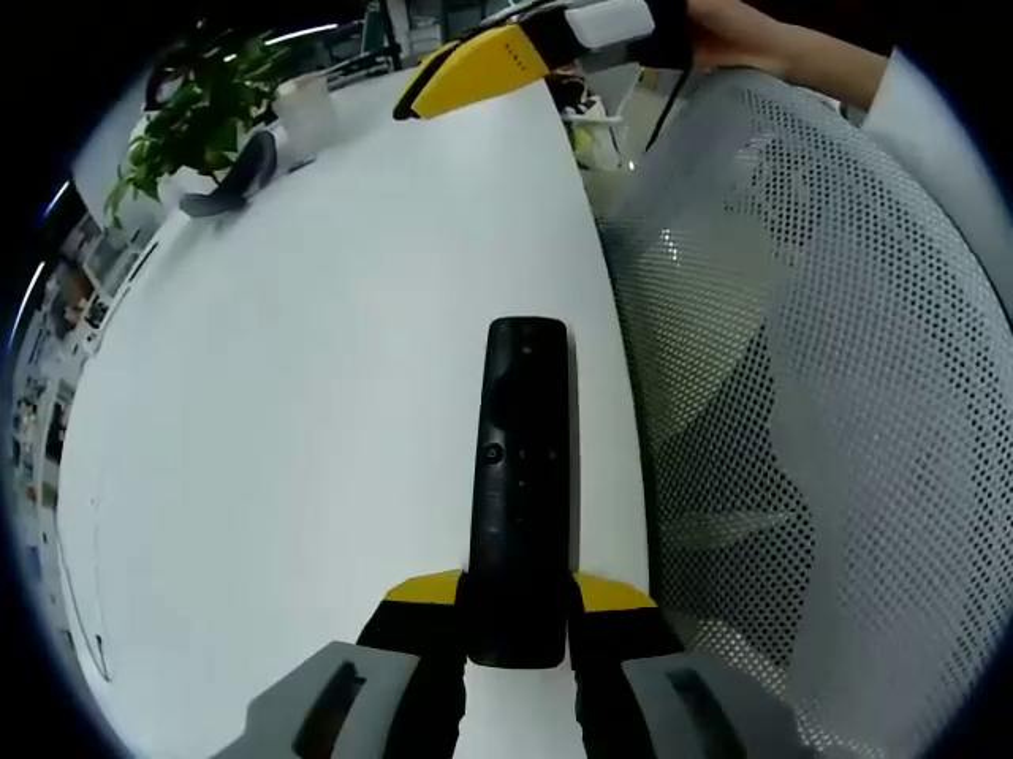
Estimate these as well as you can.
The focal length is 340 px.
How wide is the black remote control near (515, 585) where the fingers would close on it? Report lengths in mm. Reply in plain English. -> Measured across, the black remote control near (515, 585) comes to 35 mm.
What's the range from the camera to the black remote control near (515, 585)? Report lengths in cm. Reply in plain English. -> Along the camera's viewing axis, the black remote control near (515, 585) is 10.2 cm out.
